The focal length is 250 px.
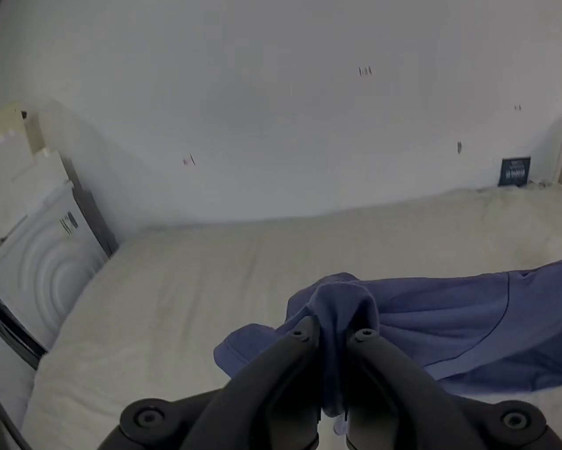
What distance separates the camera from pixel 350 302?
10.5 centimetres

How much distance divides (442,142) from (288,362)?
2.950ft

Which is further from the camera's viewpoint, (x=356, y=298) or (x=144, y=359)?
(x=144, y=359)

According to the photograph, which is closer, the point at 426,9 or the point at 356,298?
the point at 356,298

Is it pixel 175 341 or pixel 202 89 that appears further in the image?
pixel 202 89

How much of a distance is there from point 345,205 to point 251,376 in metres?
0.87

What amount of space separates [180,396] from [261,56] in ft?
2.92

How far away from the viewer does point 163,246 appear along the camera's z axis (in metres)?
0.91

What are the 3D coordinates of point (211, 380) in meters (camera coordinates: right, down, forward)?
(-0.156, 0.314, 0.443)

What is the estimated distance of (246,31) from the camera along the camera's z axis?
60.7 cm

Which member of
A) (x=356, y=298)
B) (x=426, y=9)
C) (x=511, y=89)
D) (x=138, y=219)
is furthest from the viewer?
(x=138, y=219)

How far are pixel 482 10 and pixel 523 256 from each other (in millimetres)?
805

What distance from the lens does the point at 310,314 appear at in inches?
4.28

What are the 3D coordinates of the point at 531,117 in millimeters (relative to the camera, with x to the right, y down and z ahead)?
(947, -419, 557)

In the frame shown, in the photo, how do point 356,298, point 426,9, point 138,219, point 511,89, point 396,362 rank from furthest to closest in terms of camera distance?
point 138,219
point 511,89
point 426,9
point 356,298
point 396,362

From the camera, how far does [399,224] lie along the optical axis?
0.71 m

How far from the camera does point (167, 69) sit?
0.70 metres

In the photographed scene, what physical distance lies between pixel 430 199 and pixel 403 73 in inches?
17.65

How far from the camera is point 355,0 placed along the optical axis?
505mm

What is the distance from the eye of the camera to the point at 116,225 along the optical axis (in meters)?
1.12

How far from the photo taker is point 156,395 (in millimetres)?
424

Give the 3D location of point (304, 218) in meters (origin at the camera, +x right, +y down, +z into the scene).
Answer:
(0.083, -0.024, 0.881)

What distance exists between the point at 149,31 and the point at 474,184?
133.9cm
